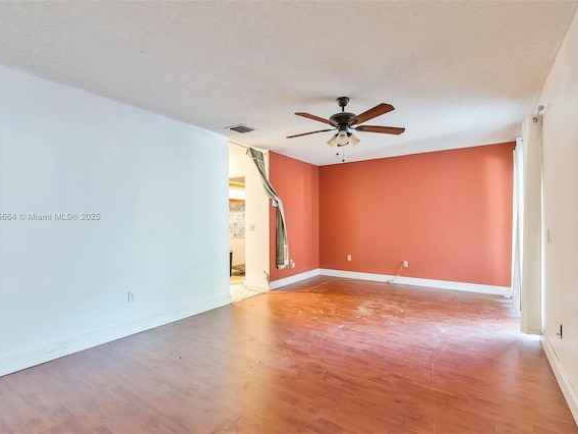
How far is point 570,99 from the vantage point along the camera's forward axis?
2.02 m

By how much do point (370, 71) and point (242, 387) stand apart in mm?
2765

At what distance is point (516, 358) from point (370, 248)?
11.6 ft

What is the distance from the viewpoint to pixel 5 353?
8.41 feet

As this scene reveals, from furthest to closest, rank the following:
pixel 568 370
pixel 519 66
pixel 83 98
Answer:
pixel 83 98, pixel 519 66, pixel 568 370

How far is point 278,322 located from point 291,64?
9.33 ft

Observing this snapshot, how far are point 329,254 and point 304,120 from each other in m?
3.64

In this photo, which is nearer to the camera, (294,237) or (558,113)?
(558,113)

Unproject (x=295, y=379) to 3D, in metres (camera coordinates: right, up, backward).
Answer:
(0.06, -1.28, -2.38)

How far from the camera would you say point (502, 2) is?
5.71ft

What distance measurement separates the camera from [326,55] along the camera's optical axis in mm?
2328

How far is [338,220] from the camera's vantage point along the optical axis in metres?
6.60

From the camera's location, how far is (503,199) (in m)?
4.88

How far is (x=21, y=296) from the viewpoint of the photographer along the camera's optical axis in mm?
2663

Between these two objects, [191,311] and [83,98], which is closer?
[83,98]

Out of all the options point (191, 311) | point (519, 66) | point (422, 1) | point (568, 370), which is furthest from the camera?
point (191, 311)

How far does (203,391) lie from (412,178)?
498 cm

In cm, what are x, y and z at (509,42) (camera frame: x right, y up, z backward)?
(159, 126, -214)

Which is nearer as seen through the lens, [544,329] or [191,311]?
[544,329]

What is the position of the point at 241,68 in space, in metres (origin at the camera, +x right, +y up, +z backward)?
(-0.40, 1.25, -2.55)

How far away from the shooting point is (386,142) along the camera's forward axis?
4811 millimetres

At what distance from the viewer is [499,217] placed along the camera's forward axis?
194 inches

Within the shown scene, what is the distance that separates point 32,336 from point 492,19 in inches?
170
